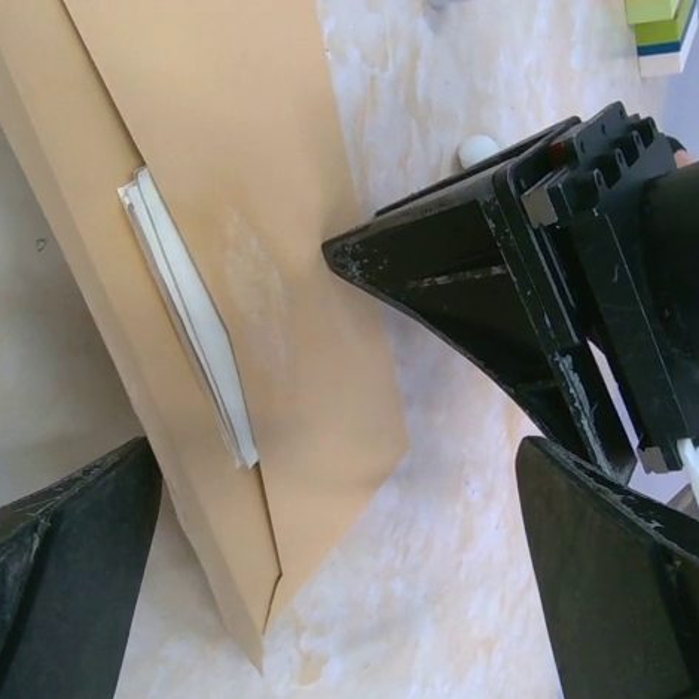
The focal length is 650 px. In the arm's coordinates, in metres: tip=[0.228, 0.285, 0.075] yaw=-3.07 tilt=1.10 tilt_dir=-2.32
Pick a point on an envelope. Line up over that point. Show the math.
Envelope: at (177, 88)
Spot straight below the gripper: (165, 407)
Offset right in the image ≈ 0.009 m
Offset up in the image ≈ 0.086 m
Image right, in the arm's axes = (cos(yaw), sin(yaw)) = (cos(-3.07), sin(-3.07)) = (-0.997, -0.072)
Image up, in the arm's axes = (-sin(yaw), cos(yaw)) = (0.072, -0.997)
Move = offset right * image right + offset up * image up = 0.009 * (-0.997, -0.072) + 0.086 * (0.072, -0.997) = (-0.003, -0.086) m
New position = tip + move = (0.228, 0.285) + (-0.003, -0.086) = (0.225, 0.199) m
Distance to move = sqrt((-0.003)^2 + (-0.086)^2) = 0.086 m
Lined up already (within 0.02 m)? 0.086 >= 0.02, so no
